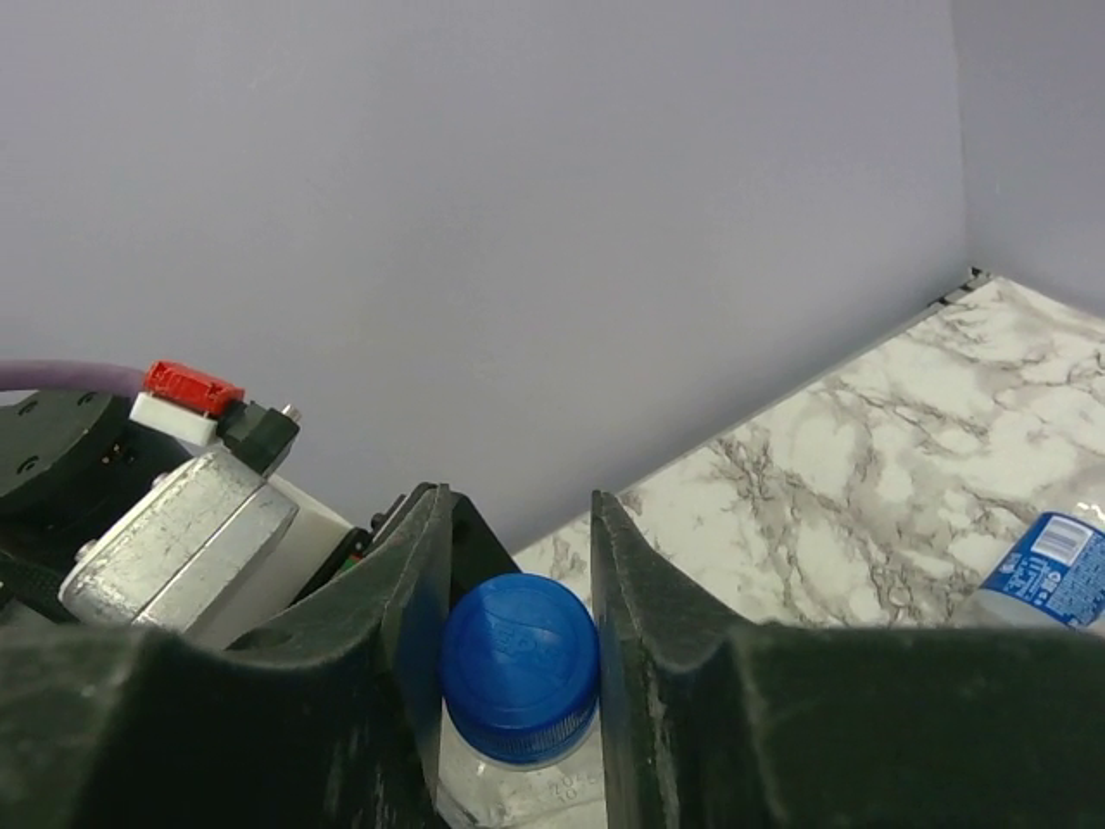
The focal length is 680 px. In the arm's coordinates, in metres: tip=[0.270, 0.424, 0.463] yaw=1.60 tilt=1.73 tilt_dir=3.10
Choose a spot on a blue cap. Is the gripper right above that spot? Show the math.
Blue cap: at (520, 670)
Spot straight below the gripper: below the picture
Gap right in the picture ≈ 0.004 m
Gap up in the picture ≈ -0.045 m, ignoring height (the point only appears above the landing spot because of the viewpoint)
Picture right, in the arm's axes = (cos(yaw), sin(yaw)) = (cos(1.60), sin(1.60)) = (-0.029, 1.000)
Picture up, in the arm's axes = (-sin(yaw), cos(yaw)) = (-1.000, -0.029)
Move = gap right × picture right + gap up × picture up = 0.004 × (-0.029, 1.000) + (-0.045) × (-1.000, -0.029) = (0.045, 0.005) m
New position = tip + move = (0.270, 0.424) + (0.045, 0.005) = (0.315, 0.429) m
Length of the move = √(0.045² + 0.005²) = 0.045 m
Lined up (within 0.02 m)? 0.045 ≥ 0.02, so no
